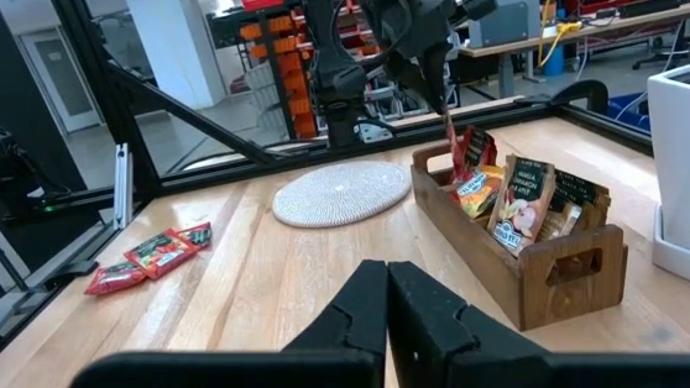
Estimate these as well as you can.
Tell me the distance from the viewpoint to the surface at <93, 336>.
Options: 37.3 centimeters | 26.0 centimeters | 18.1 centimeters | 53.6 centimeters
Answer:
37.3 centimeters
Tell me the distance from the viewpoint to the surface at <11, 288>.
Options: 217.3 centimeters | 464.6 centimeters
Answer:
217.3 centimeters
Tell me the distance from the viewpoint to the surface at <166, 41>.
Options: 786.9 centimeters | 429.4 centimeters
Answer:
429.4 centimeters
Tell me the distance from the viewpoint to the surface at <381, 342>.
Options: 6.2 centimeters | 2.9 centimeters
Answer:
6.2 centimeters
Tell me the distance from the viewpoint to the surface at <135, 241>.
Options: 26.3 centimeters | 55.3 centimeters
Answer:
55.3 centimeters
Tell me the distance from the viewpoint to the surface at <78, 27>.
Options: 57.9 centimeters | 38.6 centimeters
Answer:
57.9 centimeters
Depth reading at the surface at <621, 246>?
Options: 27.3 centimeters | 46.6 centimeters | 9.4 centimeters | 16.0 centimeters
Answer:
27.3 centimeters
